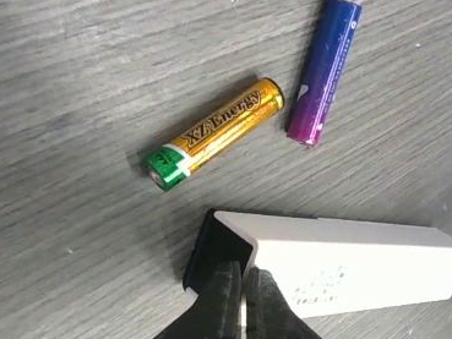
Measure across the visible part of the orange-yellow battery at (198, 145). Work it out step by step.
Physical size ≈ 4.4 cm
Edge pixels: (151, 178), (281, 89)
Size in pixels = sqrt((281 - 151)^2 + (178 - 89)^2) = 158 px
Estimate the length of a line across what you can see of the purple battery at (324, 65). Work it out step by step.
Physical size ≈ 4.3 cm
Edge pixels: (301, 143), (344, 0)
Size in pixels = sqrt((344 - 301)^2 + (143 - 0)^2) = 149 px
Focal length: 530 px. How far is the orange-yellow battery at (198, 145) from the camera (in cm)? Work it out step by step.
Depth = focal length * physical size / size in pixels = 530 * 4.4 / 158 = 14.8 cm
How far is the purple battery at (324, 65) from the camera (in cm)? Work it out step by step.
Depth = focal length * physical size / size in pixels = 530 * 4.3 / 149 = 15.3 cm
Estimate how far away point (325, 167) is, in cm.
19.1
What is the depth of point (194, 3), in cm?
12.9
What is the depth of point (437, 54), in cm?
20.4
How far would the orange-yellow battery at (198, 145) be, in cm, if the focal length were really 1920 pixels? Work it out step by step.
Depth = focal length * physical size / size in pixels = 1920 * 4.4 / 158 = 53.5 cm
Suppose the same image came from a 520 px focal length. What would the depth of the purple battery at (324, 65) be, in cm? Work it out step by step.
Depth = focal length * physical size / size in pixels = 520 * 4.3 / 149 = 15.0 cm
